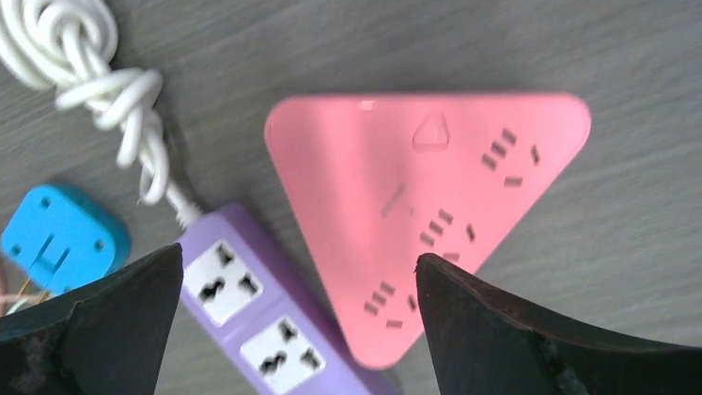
[request] False or true: from the camera, it is false that the blue plastic plug adapter is left of the purple plastic power strip?
[reply] false
[request] If the robot turns its camera a little to the left, does the blue plastic plug adapter move toward the middle of the view?
[reply] yes
[request] Rotate this image 180 degrees: would the purple plastic power strip then appear higher than the blue plastic plug adapter?
[reply] yes
